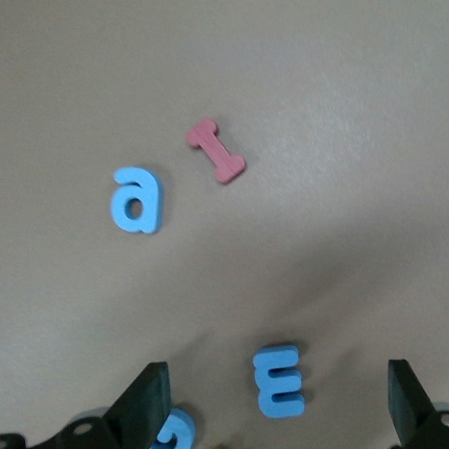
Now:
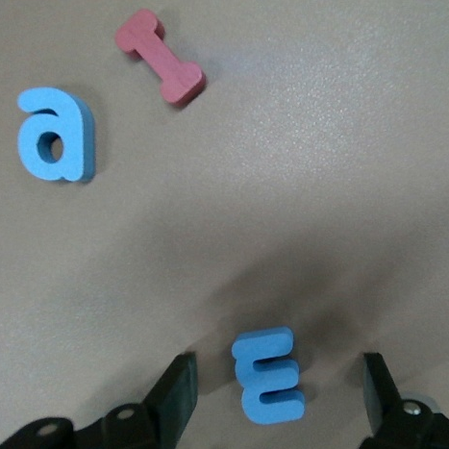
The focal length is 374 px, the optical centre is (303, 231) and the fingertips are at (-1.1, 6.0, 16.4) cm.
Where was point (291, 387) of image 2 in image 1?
[295, 391]
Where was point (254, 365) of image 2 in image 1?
[269, 373]
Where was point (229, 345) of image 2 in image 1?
[250, 357]
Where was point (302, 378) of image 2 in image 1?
[304, 384]
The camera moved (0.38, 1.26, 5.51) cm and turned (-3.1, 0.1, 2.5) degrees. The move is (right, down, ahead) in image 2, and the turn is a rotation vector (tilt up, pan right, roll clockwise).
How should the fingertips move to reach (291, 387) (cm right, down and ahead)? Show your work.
Match in image 1: (295, 391)
Lens distortion: small
Corrected for the turn = (295, 391) rotated by (3.1, -0.1, -2.5) degrees = (301, 368)
Shift in y = 368 - 387 = -19 px
Pixels from centre = 368 - 231 = 137 px
Depth = (focal length * move down - pixels from centre * move ahead) / shift = (374 * 1.26 - 137 * 5.51) / (-19) = (471.24 - 754.87) / (-19) = -283.63 / (-19) = 14.9 cm
Right of the camera = (x - centre x) * depth / focal length = (291 - 303) * 14.9 / 374 = -0.5 cm
Down from the camera = (y - centre y) * depth / focal length = (387 - 231) * 14.9 / 374 = 6.2 cm
From the fingertips = (right, down, depth) - fingertips = (-0.5, 6.2, 14.9) - (-1.1, 6.0, 16.4) = (0.6, 0.2, -1.5) cm
Would closing now pinch that exact spot? yes
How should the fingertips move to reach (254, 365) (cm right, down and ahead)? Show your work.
Match in image 1: (269, 373)
Lens distortion: small
Corrected for the turn = (269, 373) rotated by (3.1, -0.1, -2.5) degrees = (275, 352)
Shift in x = 275 - 254 = 21 px
Pixels from centre = 275 - 303 = -28 px
Depth = (focal length * move right - pixels from centre * move ahead) / shift = (374 * 0.38 - (-28) * 5.51) / 21 = (142.12 - (-154.28)) / 21 = 296.4 / 21 = 14.1 cm
Right of the camera = (x - centre x) * depth / focal length = (254 - 303) * 14.1 / 374 = -1.8 cm
Down from the camera = (y - centre y) * depth / focal length = (365 - 231) * 14.1 / 374 = 5.1 cm
From the fingertips = (right, down, depth) - fingertips = (-1.8, 5.1, 14.1) - (-1.1, 6.0, 16.4) = (-0.7, -0.9, -2.3) cm
Would closing now pinch that exact spot? maybe
